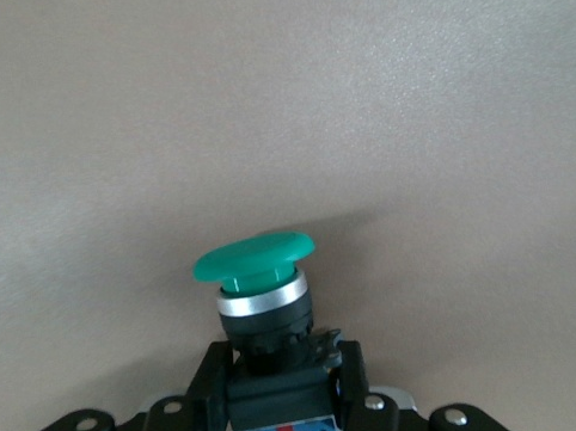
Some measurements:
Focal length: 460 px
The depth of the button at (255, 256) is 13.8 cm.
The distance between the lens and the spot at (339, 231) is 16.4 cm.
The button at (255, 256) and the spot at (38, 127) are 9.8 cm apart.
